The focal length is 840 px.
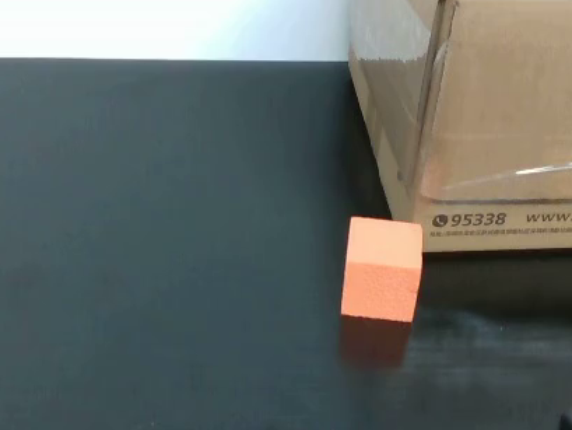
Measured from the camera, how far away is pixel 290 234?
0.48 metres

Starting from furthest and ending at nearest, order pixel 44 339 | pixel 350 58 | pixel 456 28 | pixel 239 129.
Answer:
pixel 350 58 → pixel 239 129 → pixel 44 339 → pixel 456 28

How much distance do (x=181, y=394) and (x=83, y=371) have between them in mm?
48

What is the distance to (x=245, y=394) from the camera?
38.4cm

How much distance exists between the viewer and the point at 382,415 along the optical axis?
1.236ft

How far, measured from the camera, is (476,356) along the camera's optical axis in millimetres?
407

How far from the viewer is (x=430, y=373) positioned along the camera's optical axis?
398mm

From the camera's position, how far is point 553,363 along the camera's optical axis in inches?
15.95

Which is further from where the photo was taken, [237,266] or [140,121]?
[140,121]

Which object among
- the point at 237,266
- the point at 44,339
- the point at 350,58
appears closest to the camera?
the point at 44,339

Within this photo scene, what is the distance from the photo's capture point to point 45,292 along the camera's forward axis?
0.44 metres

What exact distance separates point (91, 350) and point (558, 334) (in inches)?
9.06

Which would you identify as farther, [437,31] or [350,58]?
[350,58]

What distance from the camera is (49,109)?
0.58 meters

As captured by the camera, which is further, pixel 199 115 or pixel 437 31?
pixel 199 115

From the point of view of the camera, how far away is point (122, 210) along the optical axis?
1.615ft

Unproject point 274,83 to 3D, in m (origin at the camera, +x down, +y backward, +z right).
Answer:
(-0.095, -0.618, -0.008)

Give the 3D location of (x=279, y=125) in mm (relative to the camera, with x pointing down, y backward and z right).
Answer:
(-60, -573, -5)

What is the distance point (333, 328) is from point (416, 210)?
0.254 ft

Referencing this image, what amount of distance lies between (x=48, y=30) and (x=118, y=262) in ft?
0.82

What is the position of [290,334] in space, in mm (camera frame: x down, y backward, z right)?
(59, -416, 2)

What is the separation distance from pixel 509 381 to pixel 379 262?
8.3cm

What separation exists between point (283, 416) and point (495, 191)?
0.16 meters
